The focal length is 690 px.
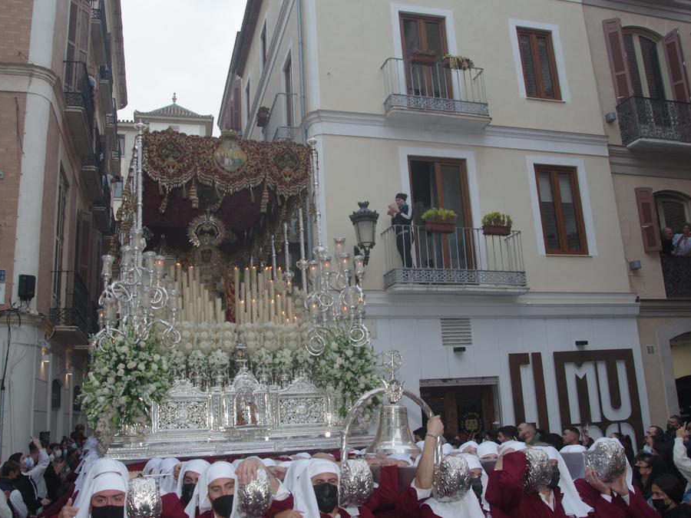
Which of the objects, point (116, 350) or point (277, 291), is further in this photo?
point (277, 291)

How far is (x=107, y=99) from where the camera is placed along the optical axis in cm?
1745

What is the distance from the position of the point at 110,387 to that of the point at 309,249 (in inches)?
194

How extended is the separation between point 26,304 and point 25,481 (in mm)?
3360

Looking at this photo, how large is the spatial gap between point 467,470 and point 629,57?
12.7 metres

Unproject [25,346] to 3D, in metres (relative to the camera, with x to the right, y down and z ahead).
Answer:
(-4.44, 1.22, 9.39)

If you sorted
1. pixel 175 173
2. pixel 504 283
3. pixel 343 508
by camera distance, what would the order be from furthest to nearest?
pixel 504 283
pixel 175 173
pixel 343 508

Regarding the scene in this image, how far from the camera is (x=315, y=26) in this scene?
12.3 meters

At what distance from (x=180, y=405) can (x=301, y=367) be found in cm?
178

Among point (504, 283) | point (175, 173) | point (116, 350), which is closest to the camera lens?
point (116, 350)

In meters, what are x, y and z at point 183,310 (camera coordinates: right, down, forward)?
(-2.17, 0.69, 9.16)

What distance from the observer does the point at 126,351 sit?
7.40 meters

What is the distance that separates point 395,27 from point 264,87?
4.91 meters

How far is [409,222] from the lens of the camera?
37.8ft

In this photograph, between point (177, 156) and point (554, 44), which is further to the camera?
point (554, 44)

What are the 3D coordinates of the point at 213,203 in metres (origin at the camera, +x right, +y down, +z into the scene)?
(-2.06, -0.86, 10.74)

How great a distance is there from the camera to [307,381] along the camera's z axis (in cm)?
893

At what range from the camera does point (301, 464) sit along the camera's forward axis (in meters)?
4.18

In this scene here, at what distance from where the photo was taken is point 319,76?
12027 millimetres

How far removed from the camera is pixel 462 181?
12.6 m

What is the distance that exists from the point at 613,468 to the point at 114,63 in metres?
20.2

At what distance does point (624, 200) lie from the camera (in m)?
13.5

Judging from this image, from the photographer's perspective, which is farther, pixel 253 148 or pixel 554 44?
pixel 554 44
